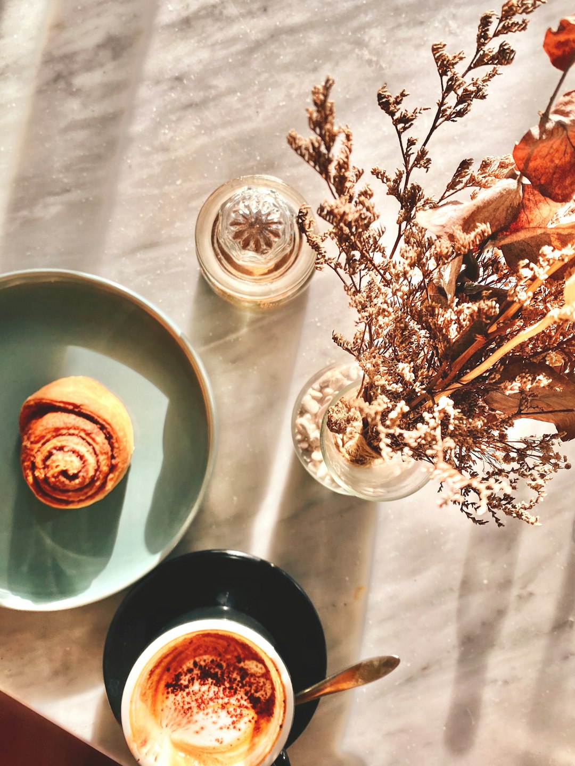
For the cinnamon roll, the width is 7.0 cm.
Width-wise, the glass jar @ [329, 451] comes in at 8.6 cm.
The black saucer measures 13.3 cm across.
By my estimate, the cinnamon roll is 54.6 cm from the camera.
